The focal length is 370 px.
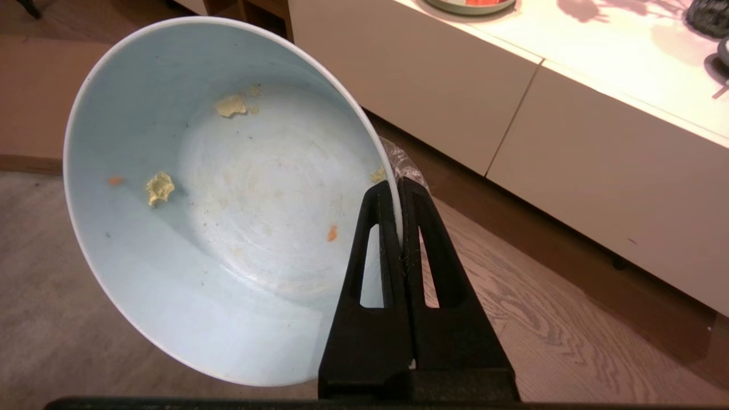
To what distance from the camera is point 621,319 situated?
779mm

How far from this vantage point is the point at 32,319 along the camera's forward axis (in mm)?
748

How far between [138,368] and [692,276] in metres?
1.029

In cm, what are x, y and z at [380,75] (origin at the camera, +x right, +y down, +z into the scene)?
(3.3, -29.9, 82.8)

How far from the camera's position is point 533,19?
0.631 metres

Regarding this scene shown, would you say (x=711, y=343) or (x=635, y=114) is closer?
(x=635, y=114)

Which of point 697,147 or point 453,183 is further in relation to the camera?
point 453,183

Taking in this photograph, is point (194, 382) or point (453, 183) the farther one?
point (453, 183)

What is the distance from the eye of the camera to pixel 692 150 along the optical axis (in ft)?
1.679

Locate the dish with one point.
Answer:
(227, 210)

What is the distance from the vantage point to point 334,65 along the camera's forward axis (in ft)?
3.010

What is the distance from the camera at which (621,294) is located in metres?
0.808

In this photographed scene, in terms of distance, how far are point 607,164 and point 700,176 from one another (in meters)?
0.118

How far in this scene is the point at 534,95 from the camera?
0.609 metres

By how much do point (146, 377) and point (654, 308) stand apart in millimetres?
1047

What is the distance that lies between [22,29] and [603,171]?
184.8 cm

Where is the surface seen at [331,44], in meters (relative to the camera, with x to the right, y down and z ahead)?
(-0.081, -0.387, 0.868)

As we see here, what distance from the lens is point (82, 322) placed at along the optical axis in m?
0.745
